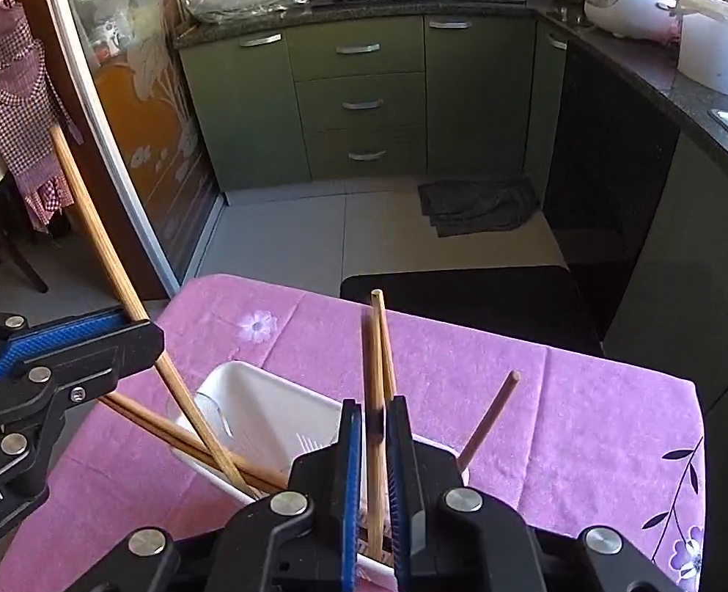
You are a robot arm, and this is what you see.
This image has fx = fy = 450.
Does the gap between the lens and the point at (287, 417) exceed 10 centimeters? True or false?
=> true
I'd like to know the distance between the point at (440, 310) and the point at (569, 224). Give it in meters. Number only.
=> 0.506
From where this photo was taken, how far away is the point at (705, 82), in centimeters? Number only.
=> 72.9
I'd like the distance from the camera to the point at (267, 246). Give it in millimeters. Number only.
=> 1692
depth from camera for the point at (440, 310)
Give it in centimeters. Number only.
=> 137.3
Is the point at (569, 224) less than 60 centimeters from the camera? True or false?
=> false
